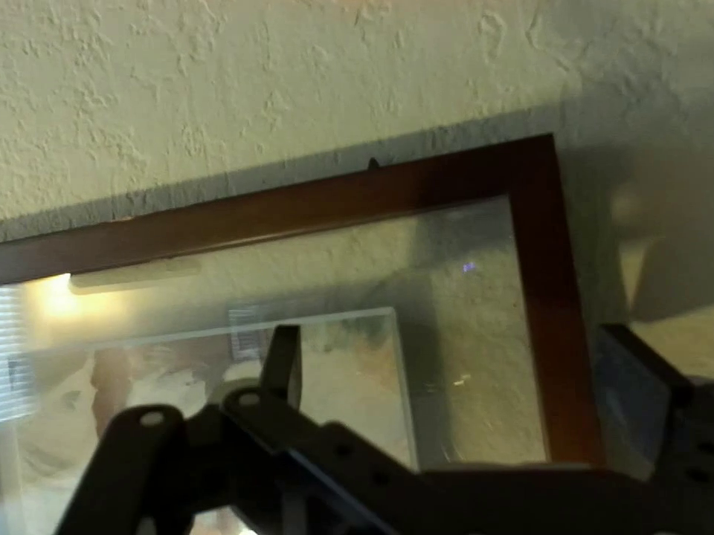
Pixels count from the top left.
[request] More than 40 cm between the camera and the point at <93, 360>? Format: JSON
[reply] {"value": false}
[request] farther from camera: the point at <259, 408> or the point at <27, 62>? Format: JSON
[reply] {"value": "point at <27, 62>"}
[request] Camera distance of the point at <315, 146>, in centimeters? Roughly is fine. Format: JSON
[reply] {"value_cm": 22}
[request] depth from camera for the point at <561, 260>
(in centimeters) Roughly is fine. Format: JSON
[reply] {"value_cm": 17}
[request] What's the straight distance from the point at <561, 260> over to the point at <259, 408>, in centimeters? Roughly is fine. Format: JSON
[reply] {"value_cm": 10}
[request] How far is the point at <93, 360> to the point at <27, 62>, in centimeters? Roughly is fine. Format: JSON
[reply] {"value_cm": 15}
